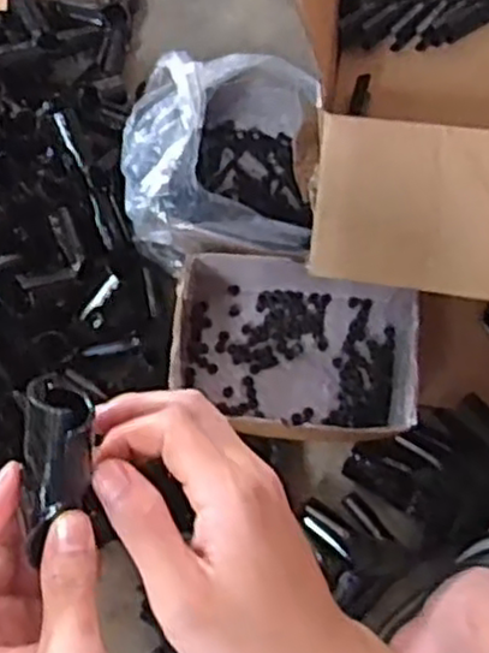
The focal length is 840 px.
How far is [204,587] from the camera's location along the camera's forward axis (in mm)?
347

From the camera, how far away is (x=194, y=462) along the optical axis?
0.359 m

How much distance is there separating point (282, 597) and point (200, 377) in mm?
454

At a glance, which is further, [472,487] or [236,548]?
[472,487]

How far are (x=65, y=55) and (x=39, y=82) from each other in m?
0.042

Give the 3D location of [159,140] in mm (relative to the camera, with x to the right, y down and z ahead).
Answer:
(-78, -170, 752)

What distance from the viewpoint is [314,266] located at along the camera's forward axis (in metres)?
0.709

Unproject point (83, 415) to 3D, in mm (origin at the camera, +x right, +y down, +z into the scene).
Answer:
(-65, 35, 341)

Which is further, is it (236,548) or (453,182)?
(453,182)

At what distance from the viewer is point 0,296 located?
0.714 metres

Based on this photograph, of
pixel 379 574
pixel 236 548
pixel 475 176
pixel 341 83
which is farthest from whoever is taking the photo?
pixel 341 83

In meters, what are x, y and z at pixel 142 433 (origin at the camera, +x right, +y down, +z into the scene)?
(-0.044, 0.046, 0.370)

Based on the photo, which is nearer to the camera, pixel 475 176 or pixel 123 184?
pixel 475 176

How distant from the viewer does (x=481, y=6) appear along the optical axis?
0.771 metres

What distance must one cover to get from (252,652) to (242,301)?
0.492m

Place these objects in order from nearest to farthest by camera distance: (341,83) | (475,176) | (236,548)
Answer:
(236,548)
(475,176)
(341,83)

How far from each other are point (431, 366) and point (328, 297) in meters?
0.121

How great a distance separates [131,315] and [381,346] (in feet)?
0.793

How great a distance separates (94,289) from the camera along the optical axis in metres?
0.735

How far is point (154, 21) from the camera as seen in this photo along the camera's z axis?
0.905 meters

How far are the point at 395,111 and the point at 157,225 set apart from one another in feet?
0.888

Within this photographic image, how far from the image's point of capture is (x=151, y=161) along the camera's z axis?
2.450ft

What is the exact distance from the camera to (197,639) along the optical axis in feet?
1.144
